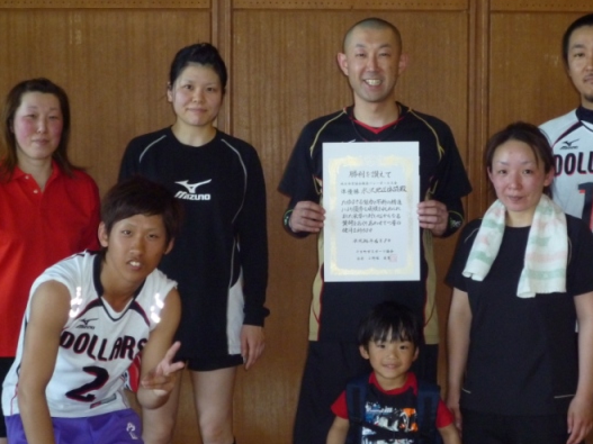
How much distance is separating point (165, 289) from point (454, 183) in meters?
1.18

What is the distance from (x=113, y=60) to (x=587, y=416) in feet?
9.17

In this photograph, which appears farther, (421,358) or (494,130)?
(494,130)

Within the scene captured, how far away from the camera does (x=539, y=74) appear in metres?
4.00

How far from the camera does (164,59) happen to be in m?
4.04

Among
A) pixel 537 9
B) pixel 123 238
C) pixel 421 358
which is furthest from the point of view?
pixel 537 9

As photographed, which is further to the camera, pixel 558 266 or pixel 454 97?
pixel 454 97

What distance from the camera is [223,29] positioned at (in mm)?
4029

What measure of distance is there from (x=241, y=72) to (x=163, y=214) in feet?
5.65

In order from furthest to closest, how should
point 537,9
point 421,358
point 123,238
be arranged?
point 537,9 → point 421,358 → point 123,238

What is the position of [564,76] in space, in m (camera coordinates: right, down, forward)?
(1.35, -0.73, 4.00)

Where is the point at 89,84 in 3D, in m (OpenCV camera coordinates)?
(-1.04, -0.69, 4.06)

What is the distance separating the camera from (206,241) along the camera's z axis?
3038 mm

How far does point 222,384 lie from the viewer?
122 inches

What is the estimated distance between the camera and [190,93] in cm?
303

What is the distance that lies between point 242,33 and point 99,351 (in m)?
2.09

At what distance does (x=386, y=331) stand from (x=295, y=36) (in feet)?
6.12

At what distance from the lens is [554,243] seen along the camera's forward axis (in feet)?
8.33

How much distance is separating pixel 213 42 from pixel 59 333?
6.96 feet

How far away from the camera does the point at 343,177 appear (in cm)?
298

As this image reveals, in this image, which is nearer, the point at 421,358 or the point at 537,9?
the point at 421,358

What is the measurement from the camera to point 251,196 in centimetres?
316

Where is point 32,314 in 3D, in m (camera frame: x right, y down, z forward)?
(-0.76, 0.26, 2.31)
